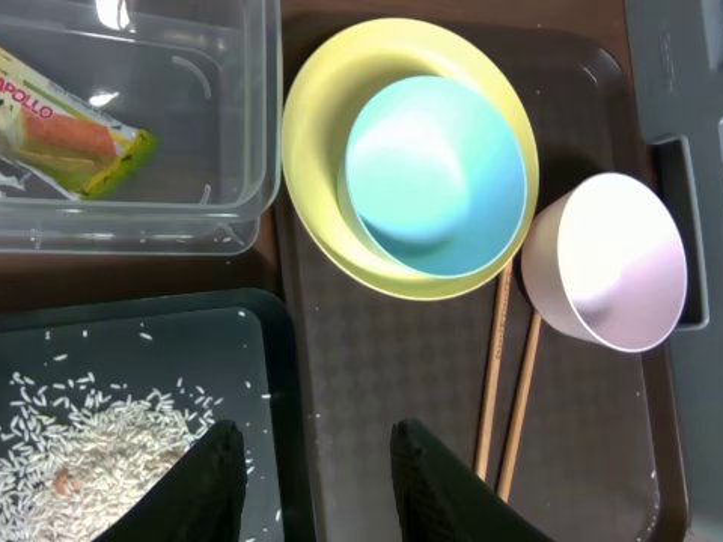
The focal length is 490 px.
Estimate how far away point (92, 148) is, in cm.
25.9
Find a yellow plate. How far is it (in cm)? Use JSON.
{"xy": [387, 50], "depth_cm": 32.4}
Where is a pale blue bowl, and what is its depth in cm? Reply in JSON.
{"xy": [434, 157], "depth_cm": 33.6}
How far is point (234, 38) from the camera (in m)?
0.305
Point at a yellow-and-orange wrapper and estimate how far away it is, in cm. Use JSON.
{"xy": [35, 122], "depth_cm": 25.5}
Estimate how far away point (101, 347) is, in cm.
26.7
